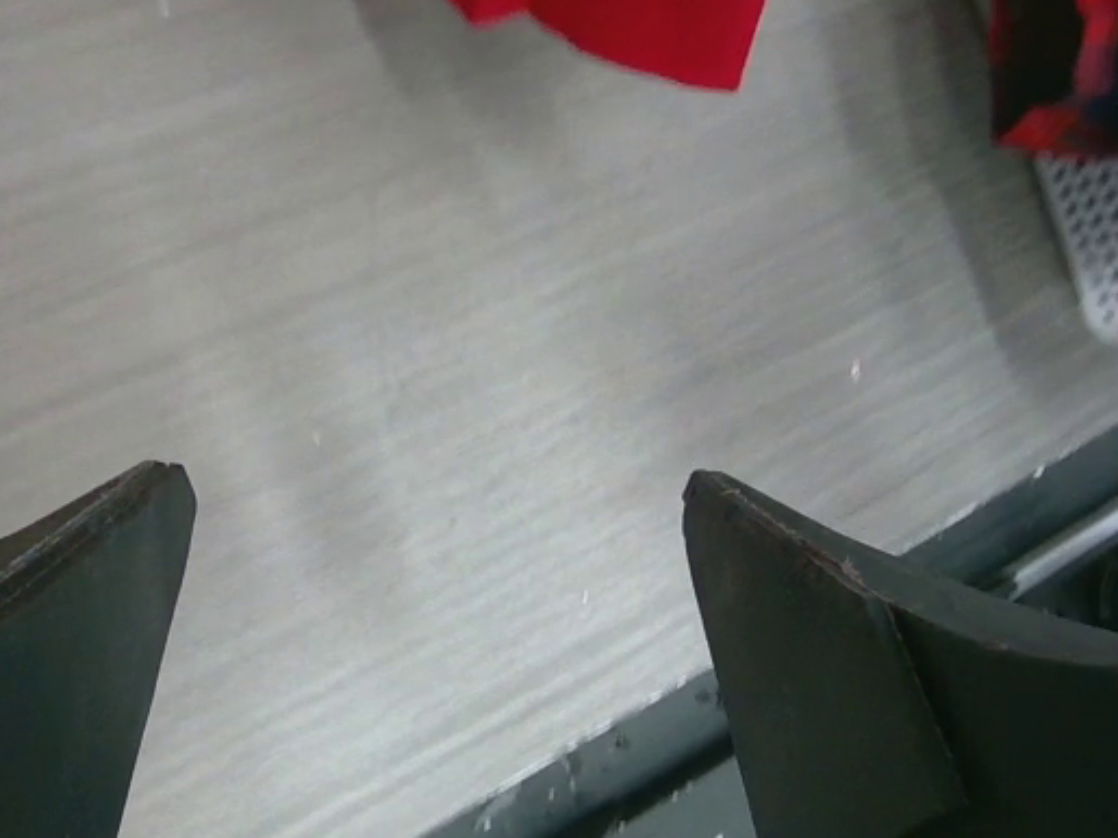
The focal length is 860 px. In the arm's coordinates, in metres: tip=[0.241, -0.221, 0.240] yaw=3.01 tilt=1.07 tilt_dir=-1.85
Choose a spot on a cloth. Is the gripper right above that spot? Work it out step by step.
Cloth: at (1071, 20)
Where the gripper would land: (302, 516)
Error right in the picture ≈ 0.332 m
Error up in the picture ≈ 0.221 m
Picture right, in the arm's axes = (cos(yaw), sin(yaw)) = (cos(3.01), sin(3.01)) = (-0.991, 0.131)
Picture up, in the arm's axes = (-sin(yaw), cos(yaw)) = (-0.131, -0.991)
Move = error right * picture right + error up * picture up = 0.332 * (-0.991, 0.131) + 0.221 * (-0.131, -0.991) = (-0.358, -0.176) m
New position = tip + move = (0.241, -0.221) + (-0.358, -0.176) = (-0.117, -0.397) m
Length of the move = sqrt((-0.358)^2 + (-0.176)^2) = 0.399 m
Lined up (within 0.02 m)? 0.399 >= 0.02, so no
